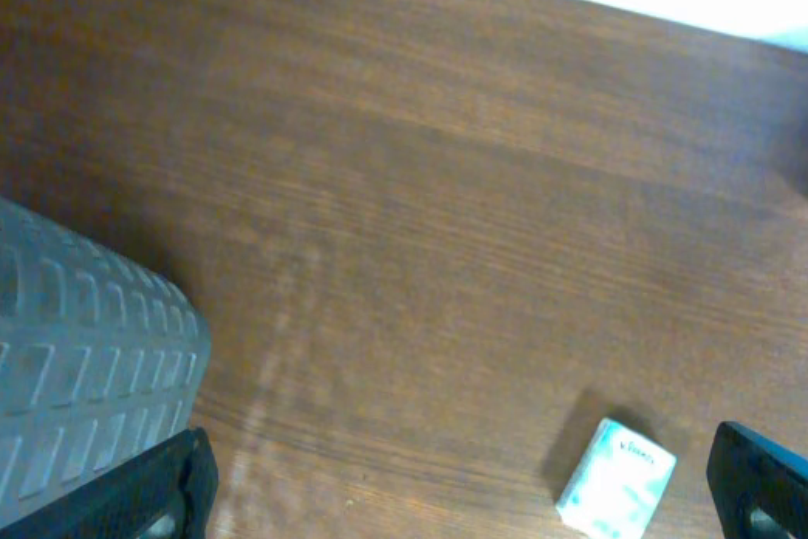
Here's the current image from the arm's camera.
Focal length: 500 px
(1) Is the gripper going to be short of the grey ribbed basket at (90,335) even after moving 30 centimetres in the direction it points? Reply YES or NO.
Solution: NO
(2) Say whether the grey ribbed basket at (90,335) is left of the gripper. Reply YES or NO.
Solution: YES
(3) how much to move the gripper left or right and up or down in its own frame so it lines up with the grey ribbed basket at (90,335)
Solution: left 16.8 centimetres; down 5.0 centimetres
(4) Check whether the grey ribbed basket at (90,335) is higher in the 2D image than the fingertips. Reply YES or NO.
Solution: YES
